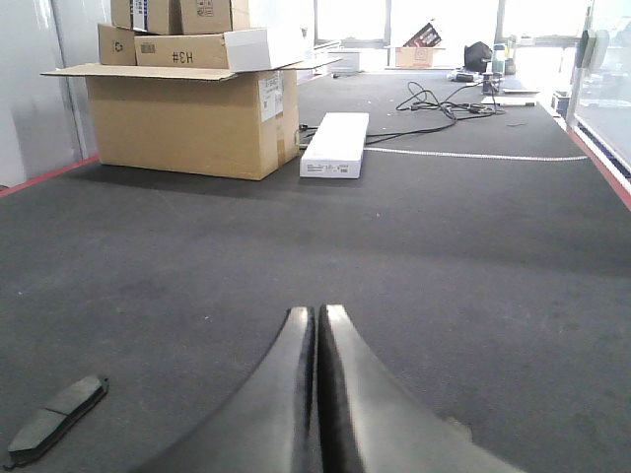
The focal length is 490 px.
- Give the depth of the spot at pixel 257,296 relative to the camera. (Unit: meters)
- Approx. 0.659 m
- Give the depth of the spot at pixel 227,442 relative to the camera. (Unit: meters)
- Approx. 0.069 m
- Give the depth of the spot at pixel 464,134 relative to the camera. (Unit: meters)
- Approx. 1.533 m
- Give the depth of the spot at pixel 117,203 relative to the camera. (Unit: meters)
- Approx. 1.006 m
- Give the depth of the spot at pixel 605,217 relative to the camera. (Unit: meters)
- Approx. 0.897 m
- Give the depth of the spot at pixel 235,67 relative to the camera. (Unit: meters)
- Approx. 0.992 m
